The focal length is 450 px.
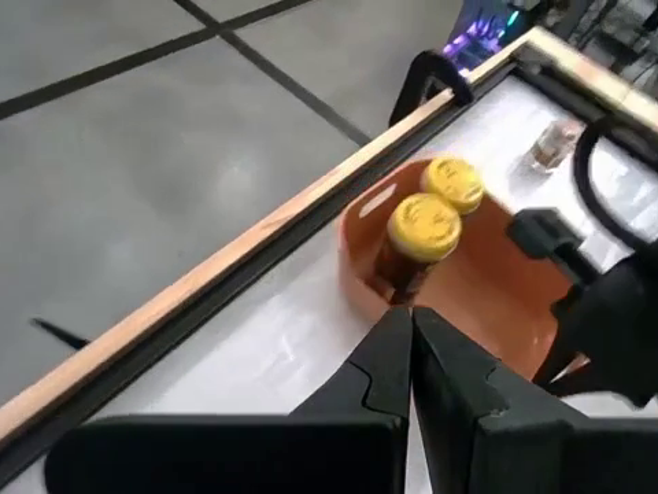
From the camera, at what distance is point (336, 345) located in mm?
368

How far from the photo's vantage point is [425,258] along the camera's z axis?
1.012 feet

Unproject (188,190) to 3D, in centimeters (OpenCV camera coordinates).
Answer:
(-44.7, -18.3, 148.5)

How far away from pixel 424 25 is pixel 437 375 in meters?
2.545

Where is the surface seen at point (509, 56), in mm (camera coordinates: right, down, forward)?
(269, -283, 638)

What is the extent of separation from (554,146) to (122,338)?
19.15 inches

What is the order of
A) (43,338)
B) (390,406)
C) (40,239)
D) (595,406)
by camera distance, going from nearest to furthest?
(390,406), (595,406), (43,338), (40,239)

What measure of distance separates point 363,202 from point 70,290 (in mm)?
1156

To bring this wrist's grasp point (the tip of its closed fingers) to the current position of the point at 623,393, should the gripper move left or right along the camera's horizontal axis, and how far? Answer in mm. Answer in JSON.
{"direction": "right", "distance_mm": 142}

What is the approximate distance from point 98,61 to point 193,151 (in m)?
0.565

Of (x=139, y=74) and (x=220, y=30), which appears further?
(x=220, y=30)

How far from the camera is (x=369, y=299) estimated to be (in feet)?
1.153

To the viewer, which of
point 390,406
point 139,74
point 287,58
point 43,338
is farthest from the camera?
point 287,58

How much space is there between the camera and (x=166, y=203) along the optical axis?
1443 mm

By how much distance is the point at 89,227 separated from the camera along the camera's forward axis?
1.359 meters

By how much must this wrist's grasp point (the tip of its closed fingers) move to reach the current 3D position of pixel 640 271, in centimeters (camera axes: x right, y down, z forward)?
(14.2, -0.8, 10.8)

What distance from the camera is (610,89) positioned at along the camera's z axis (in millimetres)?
658

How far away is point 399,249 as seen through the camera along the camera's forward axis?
311 mm

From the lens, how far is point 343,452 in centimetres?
3.4

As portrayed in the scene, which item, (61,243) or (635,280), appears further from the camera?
(61,243)

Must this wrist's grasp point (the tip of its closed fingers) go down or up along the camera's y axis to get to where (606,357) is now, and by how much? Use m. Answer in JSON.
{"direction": "down", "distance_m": 0.041}

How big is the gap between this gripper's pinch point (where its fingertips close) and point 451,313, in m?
0.305

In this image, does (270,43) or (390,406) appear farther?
(270,43)

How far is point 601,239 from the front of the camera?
486 millimetres

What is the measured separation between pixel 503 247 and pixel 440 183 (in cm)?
10.8

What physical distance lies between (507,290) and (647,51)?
2.627 m

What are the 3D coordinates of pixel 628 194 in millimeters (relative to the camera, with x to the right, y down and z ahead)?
(389, -69, 538)
